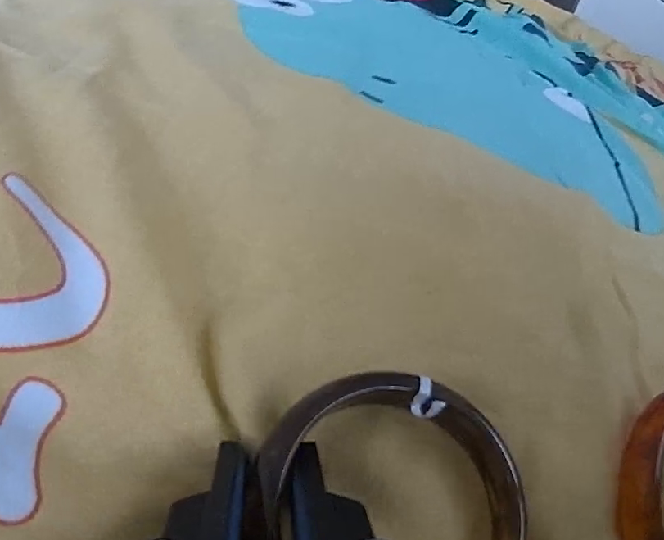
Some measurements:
* **real distance the point at <178, 36> to the point at <616, 318>:** 26.0 cm
* **the point at <628, 391> vs the point at <616, 318> farther:** The point at <616, 318>
* **the point at <384, 194> or the point at <0, 144> in front:** The point at <0, 144>
* **d(the point at <403, 20>, the point at <384, 194>):** 28.3 cm
* **Euclidean the point at <146, 342>–the point at <628, 391>:** 16.7 cm
* **the point at <178, 36> behind the point at <146, 342> (depth):** 13.2 cm
* **the point at <403, 20> distance from lens:** 40.0 cm
